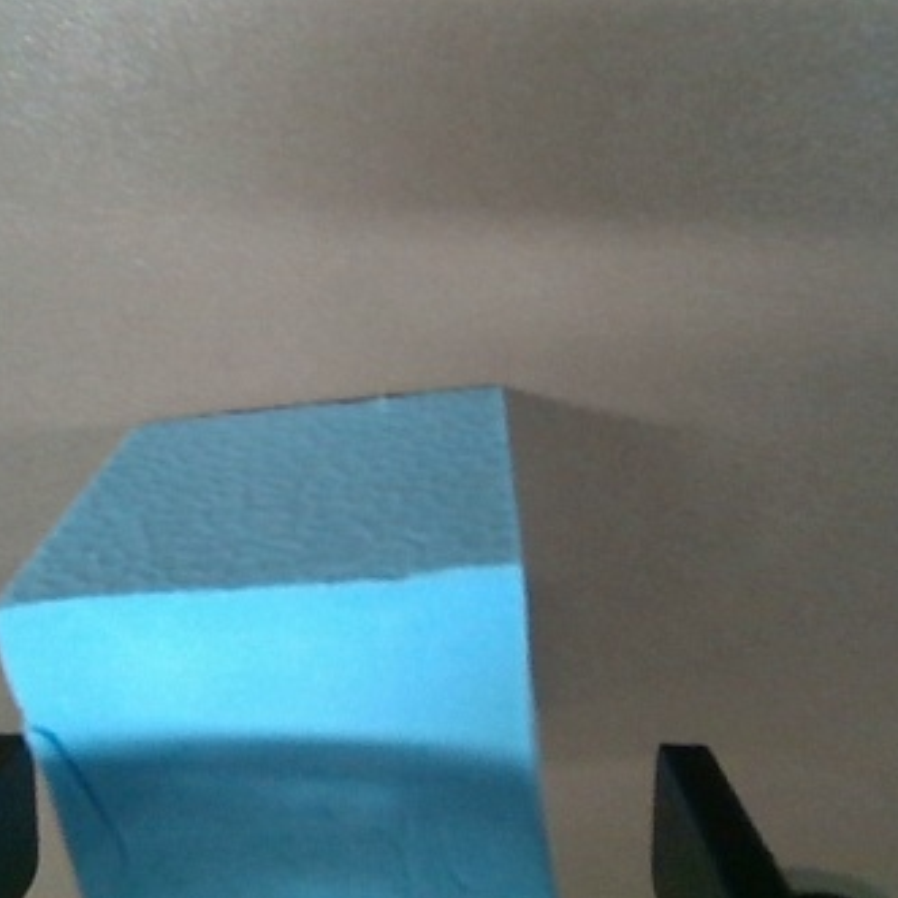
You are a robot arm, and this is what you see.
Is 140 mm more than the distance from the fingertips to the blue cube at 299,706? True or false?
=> true
